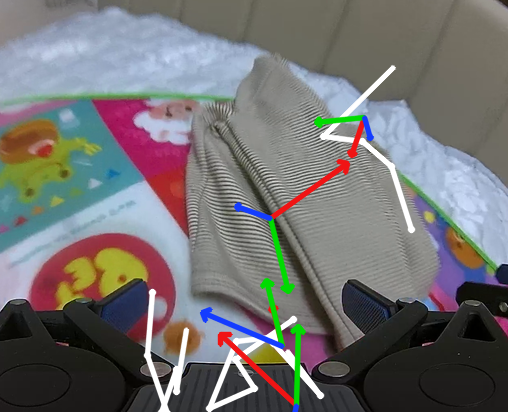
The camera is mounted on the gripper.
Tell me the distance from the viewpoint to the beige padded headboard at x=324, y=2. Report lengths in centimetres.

48.3

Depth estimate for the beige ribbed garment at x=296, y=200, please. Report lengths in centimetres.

26.9

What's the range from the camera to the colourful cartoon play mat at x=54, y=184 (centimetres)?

27.0

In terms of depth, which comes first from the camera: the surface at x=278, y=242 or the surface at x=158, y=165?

surface at x=278, y=242

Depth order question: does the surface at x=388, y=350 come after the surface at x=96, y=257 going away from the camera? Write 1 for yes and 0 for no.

0

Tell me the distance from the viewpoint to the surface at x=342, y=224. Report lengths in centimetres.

25.9

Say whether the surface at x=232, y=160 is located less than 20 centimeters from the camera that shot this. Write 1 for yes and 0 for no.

0

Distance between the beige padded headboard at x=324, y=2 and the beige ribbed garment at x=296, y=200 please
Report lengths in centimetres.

46.0

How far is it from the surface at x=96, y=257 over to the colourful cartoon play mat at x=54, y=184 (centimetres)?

10.9

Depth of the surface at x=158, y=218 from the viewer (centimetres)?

27.4

